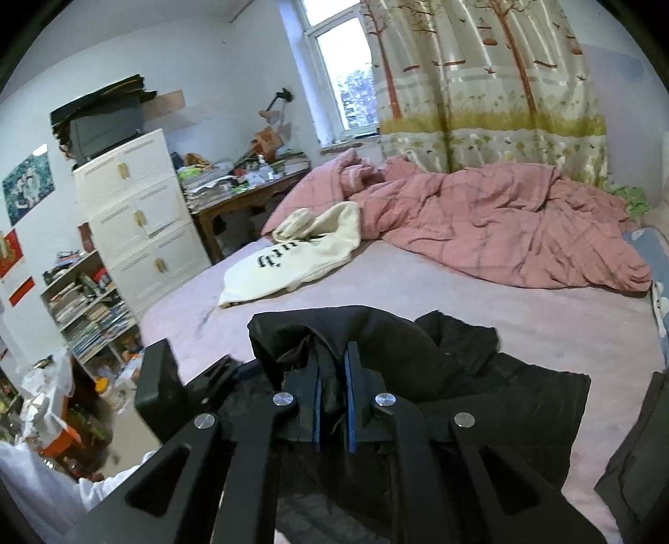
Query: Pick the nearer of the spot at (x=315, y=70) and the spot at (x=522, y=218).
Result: spot at (x=522, y=218)
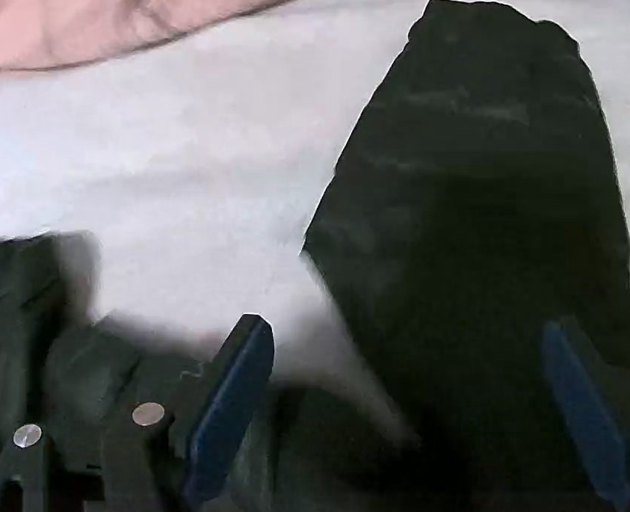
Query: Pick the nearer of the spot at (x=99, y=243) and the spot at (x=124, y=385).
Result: spot at (x=124, y=385)
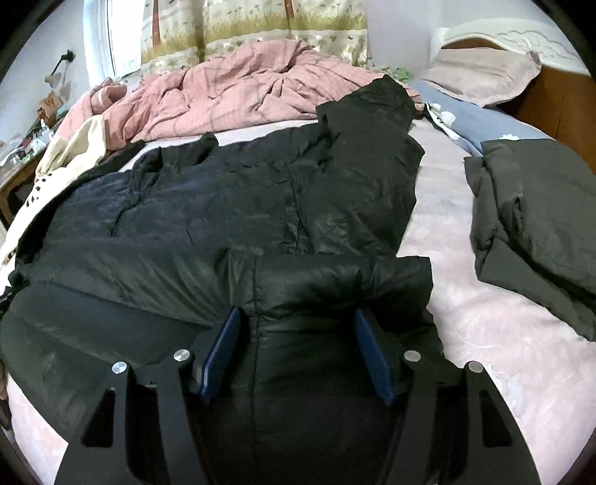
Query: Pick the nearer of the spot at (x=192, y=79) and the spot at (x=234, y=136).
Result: spot at (x=234, y=136)
